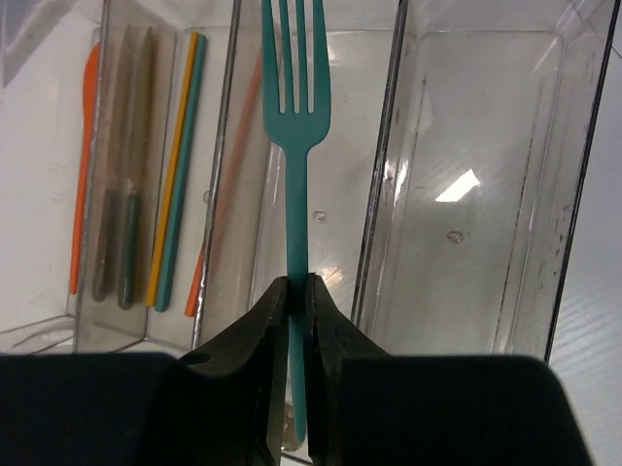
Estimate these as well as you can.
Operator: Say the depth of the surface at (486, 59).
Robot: 20.7 cm
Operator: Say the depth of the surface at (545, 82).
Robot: 20.0 cm
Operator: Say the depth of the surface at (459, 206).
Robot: 21.3 cm
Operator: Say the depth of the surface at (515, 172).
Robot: 20.4 cm
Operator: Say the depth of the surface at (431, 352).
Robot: 21.9 cm
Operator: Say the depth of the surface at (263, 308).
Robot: 10.9 cm
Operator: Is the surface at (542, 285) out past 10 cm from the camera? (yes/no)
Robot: yes
